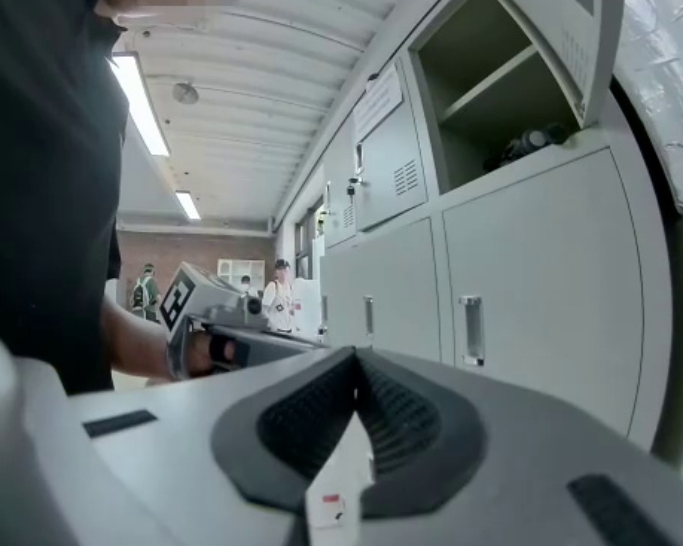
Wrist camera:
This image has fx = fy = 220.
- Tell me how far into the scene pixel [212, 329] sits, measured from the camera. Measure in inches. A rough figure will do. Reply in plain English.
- It's roughly 7 inches from the lens.
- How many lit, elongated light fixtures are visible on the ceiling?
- Two light fixtures
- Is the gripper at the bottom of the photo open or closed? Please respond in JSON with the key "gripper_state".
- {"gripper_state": "closed"}
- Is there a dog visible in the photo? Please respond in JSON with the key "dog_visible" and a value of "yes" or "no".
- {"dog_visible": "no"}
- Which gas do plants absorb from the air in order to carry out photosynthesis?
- Plants absorb carbon dioxide from the air for photosynthesis.
